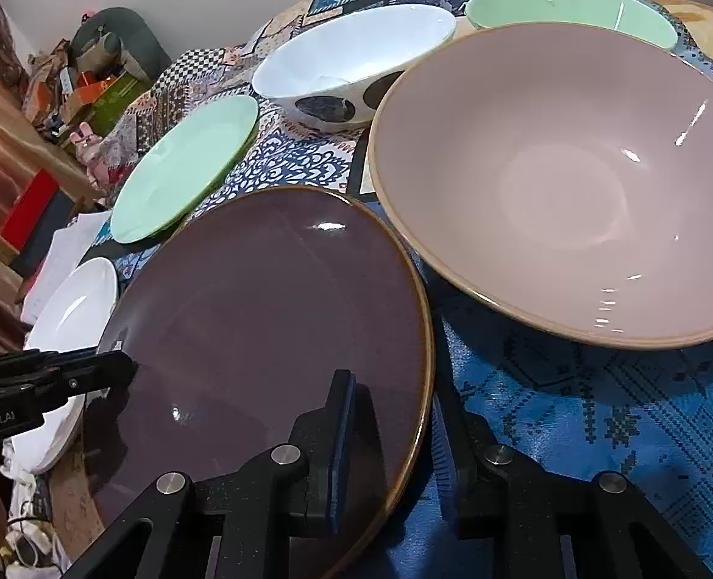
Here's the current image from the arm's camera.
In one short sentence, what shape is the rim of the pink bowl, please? The rim of the pink bowl is round.
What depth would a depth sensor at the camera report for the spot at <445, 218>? 12.7 centimeters
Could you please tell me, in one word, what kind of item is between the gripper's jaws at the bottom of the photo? Plate
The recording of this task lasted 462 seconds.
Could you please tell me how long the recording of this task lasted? 462 seconds
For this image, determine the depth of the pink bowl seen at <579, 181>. 14.1 centimeters
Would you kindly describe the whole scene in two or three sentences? Several plates and bowls in purple, pink, white and pale green are set out on colourful patterned cloth. Black gripper jaws reach in from the bottom, on either side of the dark purple plate's rim. Assorted clutter can be seen in the background on the left.
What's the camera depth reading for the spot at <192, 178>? 30.4 centimeters
